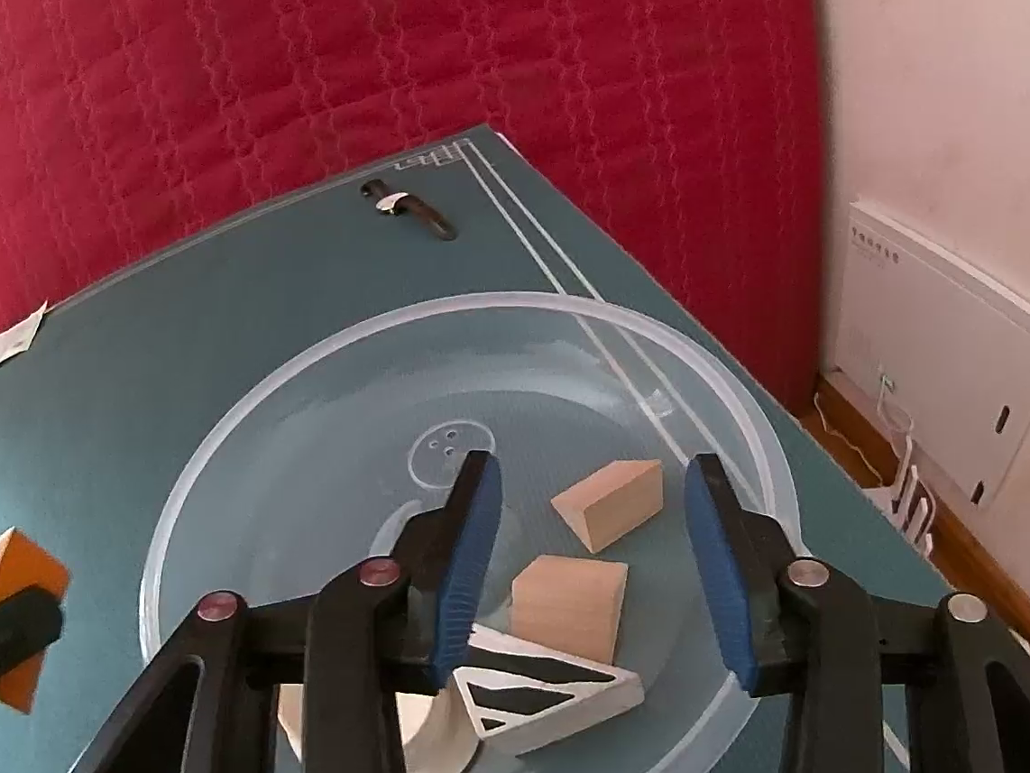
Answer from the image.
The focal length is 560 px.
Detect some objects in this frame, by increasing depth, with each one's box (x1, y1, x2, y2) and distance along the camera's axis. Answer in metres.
- white striped triangular block: [455, 625, 644, 755]; 0.109 m
- wooden block: [510, 556, 629, 665]; 0.140 m
- wooden block: [552, 460, 664, 554]; 0.172 m

